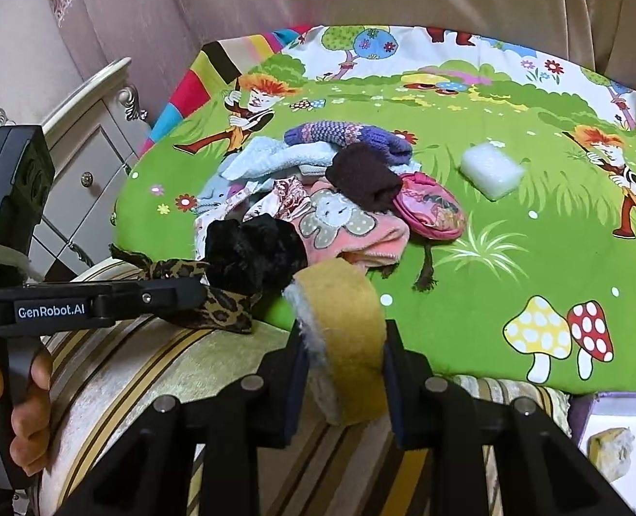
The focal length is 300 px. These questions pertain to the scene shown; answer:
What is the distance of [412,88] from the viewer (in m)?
0.435

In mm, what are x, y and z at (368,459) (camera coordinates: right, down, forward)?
(21, 94, 114)

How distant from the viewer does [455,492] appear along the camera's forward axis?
3.9cm

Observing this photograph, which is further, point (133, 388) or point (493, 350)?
point (493, 350)

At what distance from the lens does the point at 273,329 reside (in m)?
0.219

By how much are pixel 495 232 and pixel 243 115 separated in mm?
435

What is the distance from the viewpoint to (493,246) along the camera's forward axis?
0.235 metres

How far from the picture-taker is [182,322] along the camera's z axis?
0.616 feet

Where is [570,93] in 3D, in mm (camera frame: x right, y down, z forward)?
(479, -319, 354)

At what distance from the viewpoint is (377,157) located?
9.59 inches

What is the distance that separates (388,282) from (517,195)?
176mm

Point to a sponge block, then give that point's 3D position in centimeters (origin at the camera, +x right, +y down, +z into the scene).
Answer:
[491, 171], at (17.3, -8.7, 25.4)

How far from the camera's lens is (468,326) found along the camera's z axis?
204mm

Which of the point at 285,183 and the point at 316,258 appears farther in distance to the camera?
the point at 285,183

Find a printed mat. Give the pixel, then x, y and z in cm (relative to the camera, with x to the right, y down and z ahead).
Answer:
(560, 248), at (23.0, -0.7, 21.6)

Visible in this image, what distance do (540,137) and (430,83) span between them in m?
0.223

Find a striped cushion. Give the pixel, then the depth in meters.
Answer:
(156, 384), 0.148 meters

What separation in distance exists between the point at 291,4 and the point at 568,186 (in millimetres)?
682

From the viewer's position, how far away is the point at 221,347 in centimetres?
17.8

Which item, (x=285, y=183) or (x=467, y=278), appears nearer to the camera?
(x=467, y=278)
